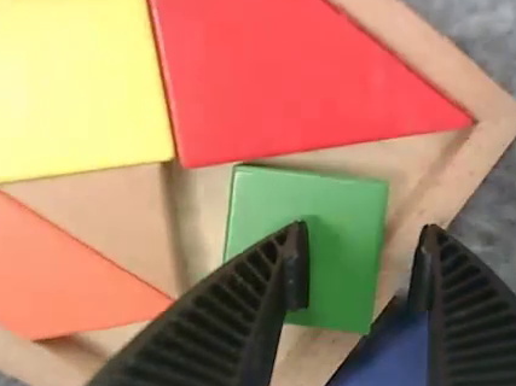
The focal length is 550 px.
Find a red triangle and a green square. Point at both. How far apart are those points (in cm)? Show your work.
Red triangle: at (23, 274), depth ~ 12.3 cm
Green square: at (341, 208), depth ~ 12.8 cm
Gap across the image ~ 7.2 cm
Depth gap = 12.8 - 12.3 = 0.5 cm
Straight-line distance = sqrt(gap across the image**2 + depth gap**2) = sqrt(7.2**2 + 0.5**2) = 7.2 cm
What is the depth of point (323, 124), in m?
0.129
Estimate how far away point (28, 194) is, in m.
0.120
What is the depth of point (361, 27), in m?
0.127
